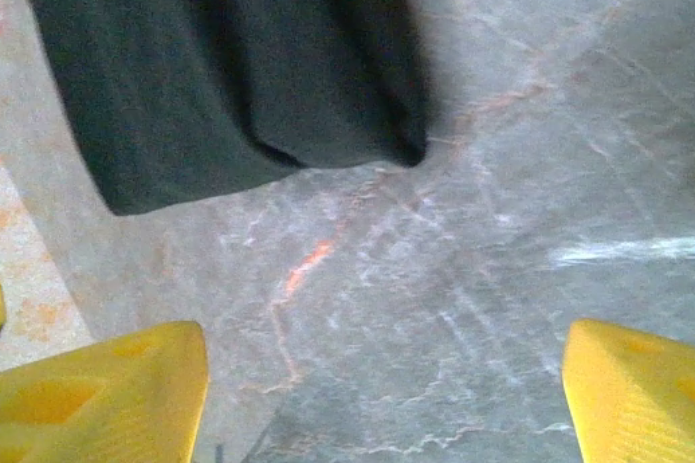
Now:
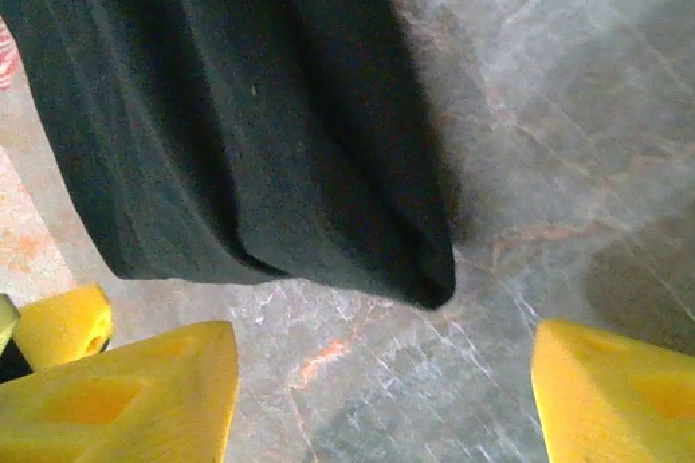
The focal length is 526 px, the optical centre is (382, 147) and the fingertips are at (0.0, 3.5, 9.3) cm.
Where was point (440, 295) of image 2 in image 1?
[414, 156]
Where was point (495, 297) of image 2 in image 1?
[458, 166]
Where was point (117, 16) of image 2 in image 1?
out of view
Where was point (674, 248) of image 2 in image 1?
[584, 96]
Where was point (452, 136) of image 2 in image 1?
[429, 32]
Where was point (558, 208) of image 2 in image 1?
[505, 79]
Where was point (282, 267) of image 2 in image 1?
[291, 152]
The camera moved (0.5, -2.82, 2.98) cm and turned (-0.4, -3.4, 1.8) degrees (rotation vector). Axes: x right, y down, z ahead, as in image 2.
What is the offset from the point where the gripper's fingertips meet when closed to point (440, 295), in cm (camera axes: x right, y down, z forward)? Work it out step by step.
In image 1: (414, 156)
Lens distortion: small
Corrected for the turn = (414, 156) rotated by (0.4, 3.4, -1.8) degrees = (446, 151)
Shift in y = 151 - 295 = -144 px
Pixels from centre = 151 - 147 = 4 px
Depth = (focal length * move down - pixels from centre * move ahead) / shift = (526 * (-2.82) - 4 * 2.98) / (-144) = (-1483.32 - 11.92) / (-144) = -1495.24 / (-144) = 10.4 cm
Right of the camera = (x - centre x) * depth / focal length = (440 - 382) * 10.4 / 526 = 1.1 cm
Down from the camera = (y - centre y) * depth / focal length = (295 - 147) * 10.4 / 526 = 2.9 cm
From the fingertips = (right, down, depth) - fingertips = (1.1, 2.9, 10.4) - (0.0, 3.5, 9.3) = (1.1, -0.6, 1.1) cm
Would closing now pinch that exact spot? maybe
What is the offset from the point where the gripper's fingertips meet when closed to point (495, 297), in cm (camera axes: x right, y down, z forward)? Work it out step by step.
In image 1: (458, 166)
Lens distortion: small
Corrected for the turn = (458, 166) rotated by (0.4, 3.4, -1.8) degrees = (491, 160)
Shift in y = 160 - 297 = -137 px
Pixels from centre = 160 - 147 = 13 px
Depth = (focal length * move down - pixels from centre * move ahead) / shift = (526 * (-2.82) - 13 * 2.98) / (-137) = (-1483.32 - 38.74) / (-137) = -1522.06 / (-137) = 11.1 cm
Right of the camera = (x - centre x) * depth / focal length = (495 - 382) * 11.1 / 526 = 2.4 cm
Down from the camera = (y - centre y) * depth / focal length = (297 - 147) * 11.1 / 526 = 3.2 cm
From the fingertips = (right, down, depth) - fingertips = (2.4, 3.2, 11.1) - (0.0, 3.5, 9.3) = (2.4, -0.3, 1.8) cm
Would closing now pinch that exact spot? no
